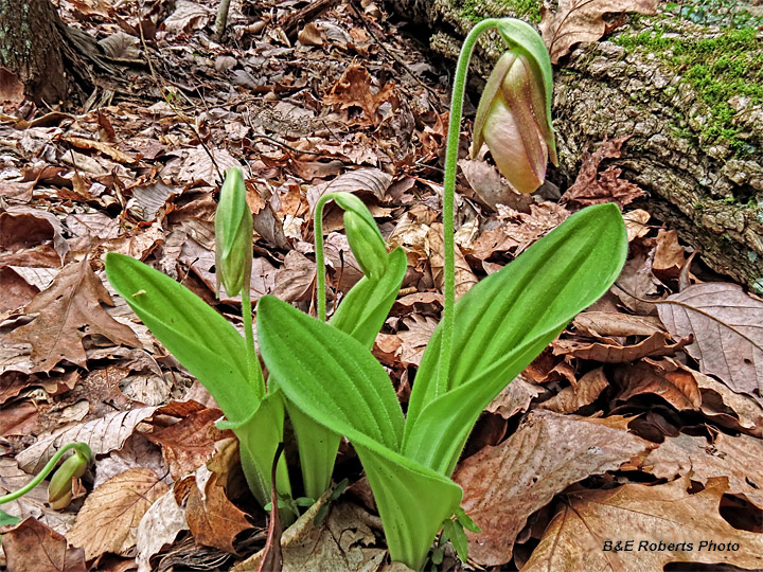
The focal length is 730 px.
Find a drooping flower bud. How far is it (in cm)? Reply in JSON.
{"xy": [518, 109], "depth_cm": 24.8}
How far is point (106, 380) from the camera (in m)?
0.390
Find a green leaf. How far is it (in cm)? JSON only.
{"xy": [511, 327], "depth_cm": 28.3}
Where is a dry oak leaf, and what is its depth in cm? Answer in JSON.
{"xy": [536, 474], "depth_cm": 31.8}
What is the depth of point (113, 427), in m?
0.356
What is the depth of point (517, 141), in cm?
24.9
